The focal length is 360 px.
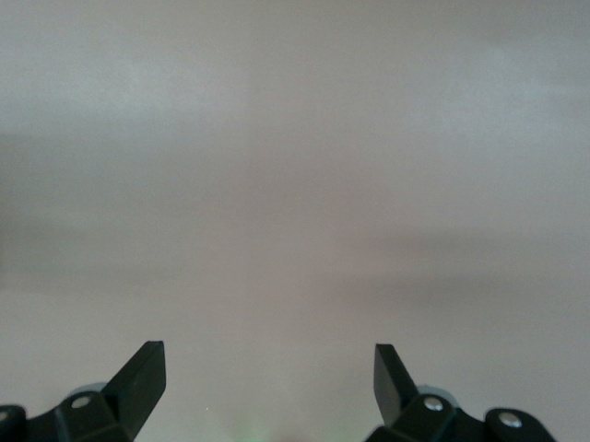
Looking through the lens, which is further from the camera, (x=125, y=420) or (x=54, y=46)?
(x=54, y=46)

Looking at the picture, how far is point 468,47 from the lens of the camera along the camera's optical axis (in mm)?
518

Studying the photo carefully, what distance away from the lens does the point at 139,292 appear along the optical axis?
585 millimetres

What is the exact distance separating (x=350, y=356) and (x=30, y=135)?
0.62 m

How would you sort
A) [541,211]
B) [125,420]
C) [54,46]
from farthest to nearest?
[541,211] → [54,46] → [125,420]

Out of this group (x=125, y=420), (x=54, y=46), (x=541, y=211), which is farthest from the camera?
(x=541, y=211)

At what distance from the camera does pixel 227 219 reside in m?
0.56

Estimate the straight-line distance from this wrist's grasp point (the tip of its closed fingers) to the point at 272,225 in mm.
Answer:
408

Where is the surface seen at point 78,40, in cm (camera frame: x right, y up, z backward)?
(-31.4, 26.3, -50.8)

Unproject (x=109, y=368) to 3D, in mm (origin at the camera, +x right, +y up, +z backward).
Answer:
(-326, -254, -612)

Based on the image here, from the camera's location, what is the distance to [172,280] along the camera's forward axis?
58.2 centimetres

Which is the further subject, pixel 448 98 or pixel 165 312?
pixel 165 312

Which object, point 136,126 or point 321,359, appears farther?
point 321,359

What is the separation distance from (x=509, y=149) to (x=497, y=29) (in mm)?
176

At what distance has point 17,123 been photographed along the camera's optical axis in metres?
0.53

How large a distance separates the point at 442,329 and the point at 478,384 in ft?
0.43

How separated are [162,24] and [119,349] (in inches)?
20.60

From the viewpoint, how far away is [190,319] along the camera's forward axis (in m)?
0.60

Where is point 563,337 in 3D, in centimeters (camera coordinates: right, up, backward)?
(46.3, -20.0, -61.4)

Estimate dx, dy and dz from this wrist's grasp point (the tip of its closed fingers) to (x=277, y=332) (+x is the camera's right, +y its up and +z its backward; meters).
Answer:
(-0.022, -0.127, -0.440)

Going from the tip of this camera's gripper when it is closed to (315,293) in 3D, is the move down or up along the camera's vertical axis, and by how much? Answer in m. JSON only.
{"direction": "down", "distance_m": 0.058}

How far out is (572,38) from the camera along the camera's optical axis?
51.8 cm

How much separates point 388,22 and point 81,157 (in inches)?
19.68

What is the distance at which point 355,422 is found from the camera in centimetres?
64.0

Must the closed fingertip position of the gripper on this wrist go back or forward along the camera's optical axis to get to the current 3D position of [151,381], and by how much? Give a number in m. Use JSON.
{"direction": "back", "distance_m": 0.027}

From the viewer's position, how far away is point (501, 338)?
612 millimetres

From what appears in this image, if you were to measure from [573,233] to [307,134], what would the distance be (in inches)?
18.24
